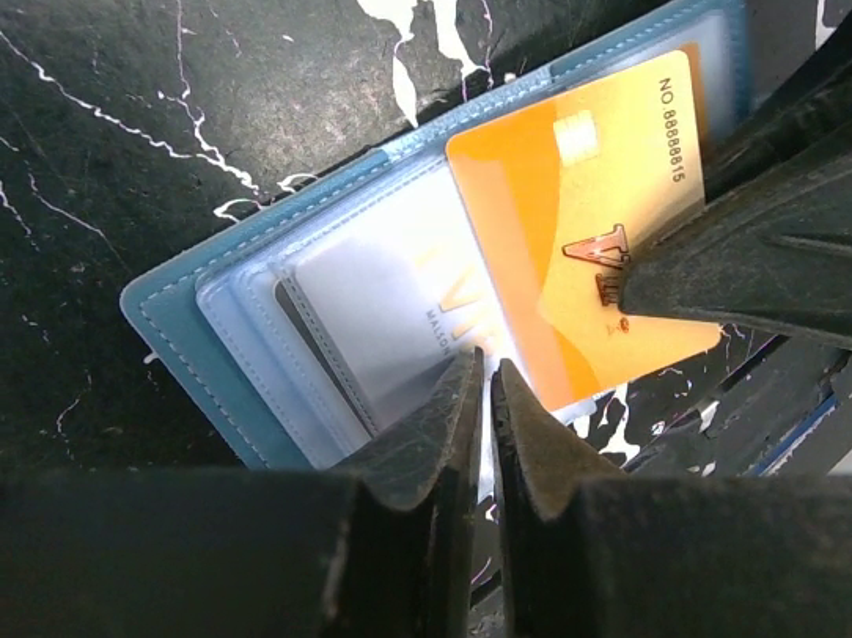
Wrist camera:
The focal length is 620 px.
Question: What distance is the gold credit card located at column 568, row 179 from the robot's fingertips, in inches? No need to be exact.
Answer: 2

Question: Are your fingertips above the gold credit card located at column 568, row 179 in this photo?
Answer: no

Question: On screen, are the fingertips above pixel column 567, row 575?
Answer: yes

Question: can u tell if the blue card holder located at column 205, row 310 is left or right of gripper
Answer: left

